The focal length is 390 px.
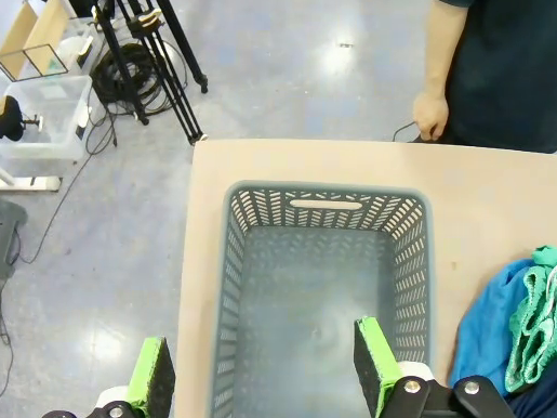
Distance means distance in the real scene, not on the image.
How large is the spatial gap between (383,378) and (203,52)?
185.2cm

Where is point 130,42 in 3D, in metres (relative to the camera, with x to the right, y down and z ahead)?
(-0.755, -0.861, 1.792)

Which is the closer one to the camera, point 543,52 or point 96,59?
point 543,52

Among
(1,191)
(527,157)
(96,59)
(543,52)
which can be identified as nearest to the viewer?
(543,52)

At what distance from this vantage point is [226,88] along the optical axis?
1.653 meters

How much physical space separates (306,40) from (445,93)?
3.922 ft

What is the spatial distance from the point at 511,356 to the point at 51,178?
1708 mm

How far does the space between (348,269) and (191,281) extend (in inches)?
8.22

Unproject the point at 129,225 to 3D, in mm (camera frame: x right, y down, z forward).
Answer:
(-582, 62, 1451)

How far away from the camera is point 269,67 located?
1.687 metres

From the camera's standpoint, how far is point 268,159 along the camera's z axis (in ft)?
1.853

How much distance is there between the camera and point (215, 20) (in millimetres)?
1813

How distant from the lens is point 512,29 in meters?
0.491

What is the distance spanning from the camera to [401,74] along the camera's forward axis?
166.8 cm

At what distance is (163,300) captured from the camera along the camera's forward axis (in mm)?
1352

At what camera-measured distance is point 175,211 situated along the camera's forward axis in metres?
1.466

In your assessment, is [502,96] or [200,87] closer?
[502,96]

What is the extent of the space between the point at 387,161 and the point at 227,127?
3.675 ft

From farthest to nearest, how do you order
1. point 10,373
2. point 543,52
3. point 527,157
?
point 10,373 → point 527,157 → point 543,52

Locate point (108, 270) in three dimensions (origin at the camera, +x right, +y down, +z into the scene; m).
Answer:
(-0.651, 0.231, 1.393)

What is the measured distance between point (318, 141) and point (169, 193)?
3.409 feet

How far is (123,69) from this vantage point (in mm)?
1290
